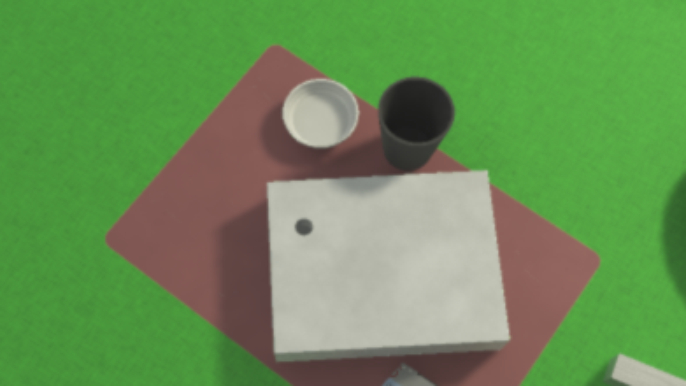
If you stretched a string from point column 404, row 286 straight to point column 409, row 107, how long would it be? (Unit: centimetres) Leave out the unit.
18
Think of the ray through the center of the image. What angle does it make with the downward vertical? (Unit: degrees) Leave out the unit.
22
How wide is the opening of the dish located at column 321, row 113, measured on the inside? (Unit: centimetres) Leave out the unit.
7
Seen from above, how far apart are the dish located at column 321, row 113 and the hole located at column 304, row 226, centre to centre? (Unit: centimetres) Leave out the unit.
13
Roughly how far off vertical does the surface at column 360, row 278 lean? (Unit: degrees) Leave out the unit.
90
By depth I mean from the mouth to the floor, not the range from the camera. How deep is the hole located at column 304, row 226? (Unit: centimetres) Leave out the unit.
2
